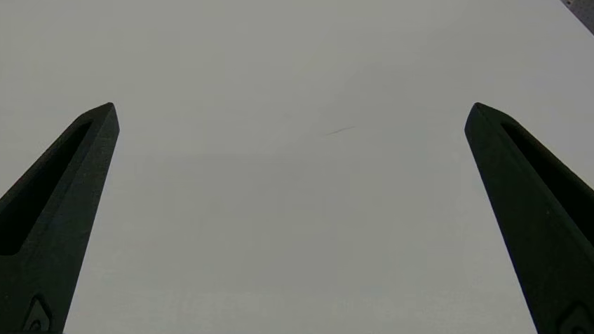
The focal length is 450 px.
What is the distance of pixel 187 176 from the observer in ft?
0.99

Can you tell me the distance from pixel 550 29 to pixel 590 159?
0.16 m

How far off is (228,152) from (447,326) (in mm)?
171

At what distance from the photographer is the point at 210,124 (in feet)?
1.09

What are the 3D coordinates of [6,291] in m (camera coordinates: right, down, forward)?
(-0.049, 0.021, 0.073)

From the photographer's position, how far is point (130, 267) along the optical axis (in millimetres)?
262

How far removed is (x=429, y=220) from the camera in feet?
0.98

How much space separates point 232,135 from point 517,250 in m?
0.24

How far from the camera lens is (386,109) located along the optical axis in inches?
14.00

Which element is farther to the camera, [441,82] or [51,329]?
[441,82]

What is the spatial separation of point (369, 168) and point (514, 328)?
0.12m

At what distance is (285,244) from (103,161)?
175mm

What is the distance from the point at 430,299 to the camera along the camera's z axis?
0.875 ft

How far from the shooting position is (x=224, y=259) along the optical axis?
26.9cm

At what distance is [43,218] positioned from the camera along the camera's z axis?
0.283 feet

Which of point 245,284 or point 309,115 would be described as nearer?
point 245,284

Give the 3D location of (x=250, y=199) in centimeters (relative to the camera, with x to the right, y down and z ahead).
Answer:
(-3.1, 2.1, 29.6)

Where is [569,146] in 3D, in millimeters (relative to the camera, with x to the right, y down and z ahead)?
(195, -16, 347)

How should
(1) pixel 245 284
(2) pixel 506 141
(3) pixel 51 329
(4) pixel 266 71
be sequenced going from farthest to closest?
(4) pixel 266 71
(1) pixel 245 284
(2) pixel 506 141
(3) pixel 51 329

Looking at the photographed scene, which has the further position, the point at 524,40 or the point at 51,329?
the point at 524,40

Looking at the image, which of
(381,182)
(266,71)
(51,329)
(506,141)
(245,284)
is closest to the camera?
(51,329)

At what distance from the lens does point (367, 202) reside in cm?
30.2

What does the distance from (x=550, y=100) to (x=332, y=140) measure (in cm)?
18.2
